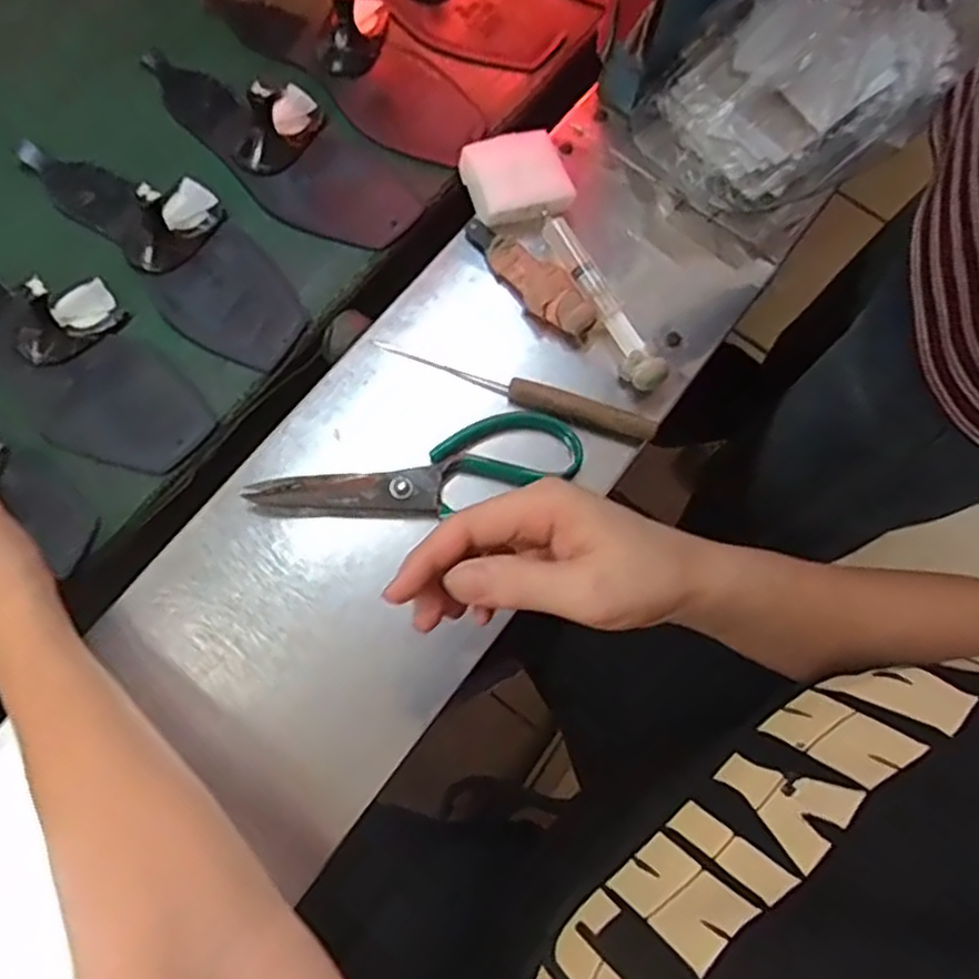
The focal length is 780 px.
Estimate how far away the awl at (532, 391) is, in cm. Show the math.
Endpoints: (376, 344), (655, 434)
True size: about 19.5 cm
Size in the image = sqrt((655 - 376)^2 + (434 - 344)^2) = 293 px
Distance = focal length * true size / size in the image = 780 * 19.5 / 293 = 51.9 cm
